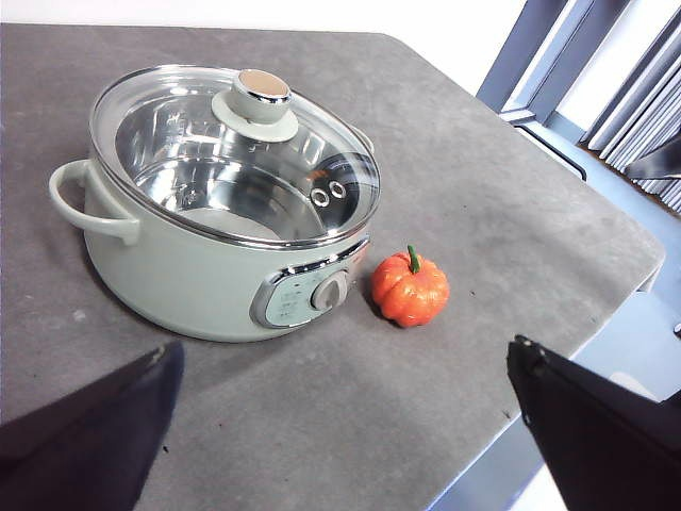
**Question:** If you covered the half of the photo that does show the part of the pot located at (232, 192), which half would stay visible, left or right?
A. left
B. right
**Answer:** B.

**Question:** Looking from the camera, should the label 'the orange pumpkin is on the right of the lid' be rejected?
A. yes
B. no
**Answer:** B.

**Question:** Would the lid be cut away before the middle if you cropped the photo bit by bit from its right side?
A. no
B. yes
**Answer:** A.

**Question:** To close the horizontal gap between the orange pumpkin and the gripper by moving only the gripper, should it be shifted left or right?
A. left
B. right
**Answer:** B.

**Question:** If the robot turned its wrist camera as little as possible so that the pot located at (232, 192) just slipped out of view, would it turn left or right?
A. left
B. right
**Answer:** B.

